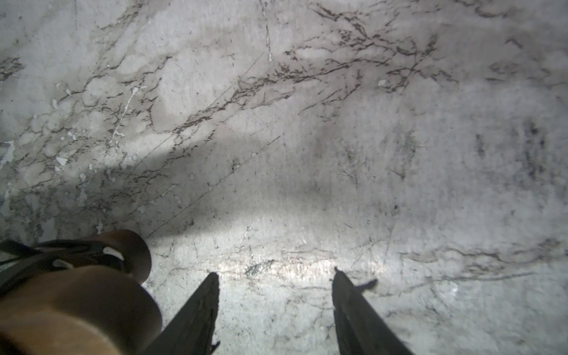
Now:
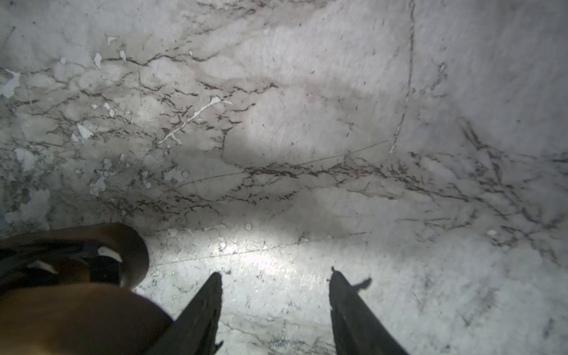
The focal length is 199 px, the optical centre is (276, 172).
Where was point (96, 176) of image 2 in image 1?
[78, 190]
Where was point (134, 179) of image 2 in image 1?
[103, 179]
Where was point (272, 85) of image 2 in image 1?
[167, 58]
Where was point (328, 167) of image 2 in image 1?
[230, 98]
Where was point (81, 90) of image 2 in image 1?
[51, 131]
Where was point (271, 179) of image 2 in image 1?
[194, 129]
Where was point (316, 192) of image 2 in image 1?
[229, 121]
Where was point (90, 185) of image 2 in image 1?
[77, 199]
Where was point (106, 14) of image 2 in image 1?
[50, 69]
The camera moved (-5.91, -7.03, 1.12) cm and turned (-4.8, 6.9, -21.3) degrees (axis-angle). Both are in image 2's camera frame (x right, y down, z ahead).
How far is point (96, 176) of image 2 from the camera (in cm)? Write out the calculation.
Same point in image 1: (78, 190)
Lens distortion: small
Corrected for the turn = (78, 190) rotated by (4.8, -6.9, 21.3) degrees = (33, 86)
Parallax in y = 86 - 176 = -90 px
Pixels from centre = 86 - 172 = -86 px
Depth = (focal length × move down - pixels from centre × move ahead) / parallax = (199 × (-7.03) - (-86) × 1.12) / (-90) = (-1398.97 - (-96.32)) / (-90) = -1302.65 / (-90) = 14.5 cm
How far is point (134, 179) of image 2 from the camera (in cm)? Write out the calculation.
Same point in image 1: (103, 179)
Lens distortion: small
Corrected for the turn = (103, 179) rotated by (4.8, -6.9, 21.3) degrees = (67, 85)
Parallax in y = 85 - 179 = -94 px
Pixels from centre = 85 - 172 = -87 px
Depth = (focal length × move down - pixels from centre × move ahead) / parallax = (199 × (-7.03) - (-87) × 1.12) / (-94) = (-1398.97 - (-97.44)) / (-94) = -1301.53 / (-94) = 13.8 cm
